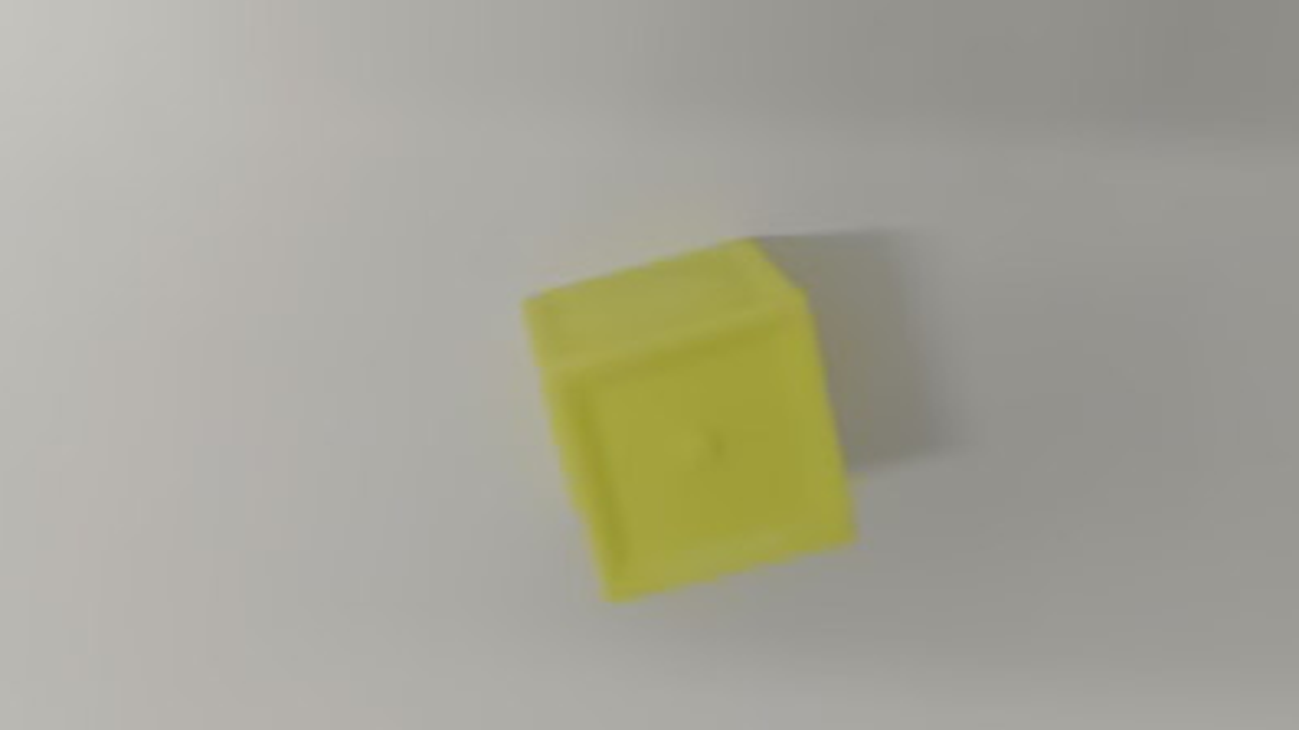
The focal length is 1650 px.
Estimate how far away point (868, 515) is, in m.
0.395
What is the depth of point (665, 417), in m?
0.337
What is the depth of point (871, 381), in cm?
38.5
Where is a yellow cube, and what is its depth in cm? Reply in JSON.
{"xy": [682, 368], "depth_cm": 33.3}
